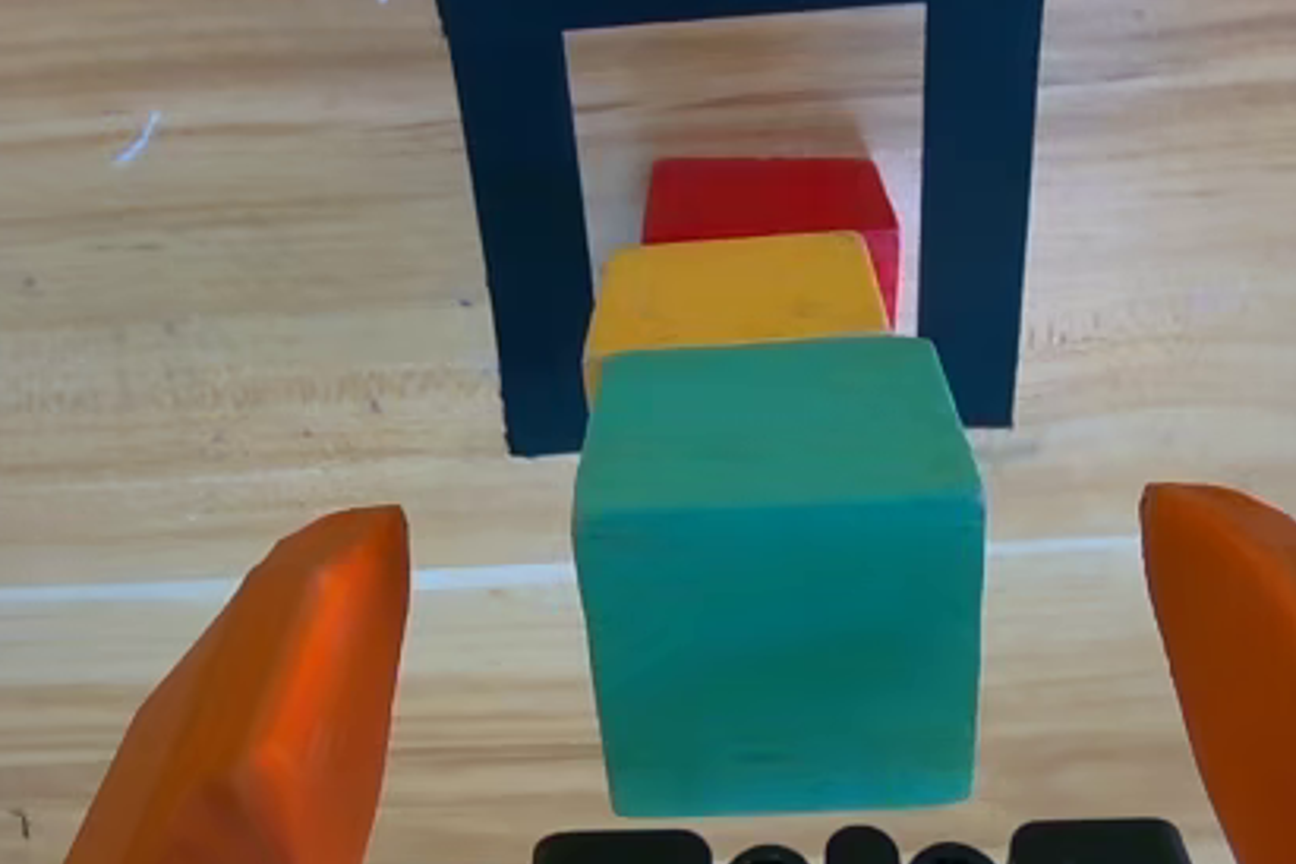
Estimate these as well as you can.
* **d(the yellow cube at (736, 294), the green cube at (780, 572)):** 6.1 centimeters
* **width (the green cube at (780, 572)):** 3.9 centimeters
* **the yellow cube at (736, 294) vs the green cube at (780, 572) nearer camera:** the green cube
